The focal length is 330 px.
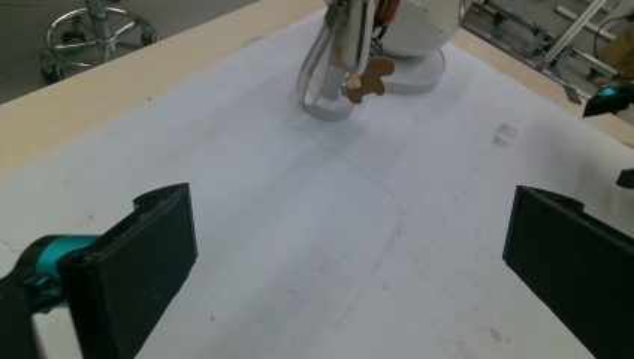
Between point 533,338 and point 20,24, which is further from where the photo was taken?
point 20,24

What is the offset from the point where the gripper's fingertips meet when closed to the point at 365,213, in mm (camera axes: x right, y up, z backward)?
(31, -21, -160)

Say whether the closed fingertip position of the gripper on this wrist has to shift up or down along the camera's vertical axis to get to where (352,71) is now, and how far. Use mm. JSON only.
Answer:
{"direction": "up", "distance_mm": 97}

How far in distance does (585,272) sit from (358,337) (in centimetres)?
17.0

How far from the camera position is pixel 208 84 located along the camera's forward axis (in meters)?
0.314

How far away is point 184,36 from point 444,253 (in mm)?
365

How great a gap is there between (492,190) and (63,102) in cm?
41.4

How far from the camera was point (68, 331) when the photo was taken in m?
0.179

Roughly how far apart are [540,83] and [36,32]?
154.5 cm

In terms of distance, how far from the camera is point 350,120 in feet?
1.098

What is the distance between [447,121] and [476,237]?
5.78 inches

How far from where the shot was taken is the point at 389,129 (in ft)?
1.124

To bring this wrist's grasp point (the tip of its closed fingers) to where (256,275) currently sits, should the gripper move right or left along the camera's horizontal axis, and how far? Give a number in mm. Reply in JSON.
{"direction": "left", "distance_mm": 51}

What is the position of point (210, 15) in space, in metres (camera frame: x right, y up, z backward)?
(-0.489, 0.748, -1.473)

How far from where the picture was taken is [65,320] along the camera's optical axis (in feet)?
0.594

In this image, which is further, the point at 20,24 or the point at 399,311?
the point at 20,24

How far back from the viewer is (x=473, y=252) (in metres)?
0.278

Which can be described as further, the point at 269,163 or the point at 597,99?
the point at 597,99

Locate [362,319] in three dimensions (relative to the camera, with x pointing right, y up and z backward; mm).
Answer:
(31, -96, -222)

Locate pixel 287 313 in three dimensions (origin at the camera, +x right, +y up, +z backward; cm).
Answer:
(-1.9, -8.8, -21.3)

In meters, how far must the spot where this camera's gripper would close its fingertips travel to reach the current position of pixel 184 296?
0.145

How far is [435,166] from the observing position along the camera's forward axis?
0.327 meters

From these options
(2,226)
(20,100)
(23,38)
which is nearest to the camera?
(2,226)

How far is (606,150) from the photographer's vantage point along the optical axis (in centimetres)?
42.5

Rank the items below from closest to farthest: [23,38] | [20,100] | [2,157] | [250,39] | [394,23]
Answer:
[2,157]
[20,100]
[394,23]
[250,39]
[23,38]

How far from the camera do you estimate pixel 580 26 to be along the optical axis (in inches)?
65.25

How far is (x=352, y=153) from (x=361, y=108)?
0.221 ft
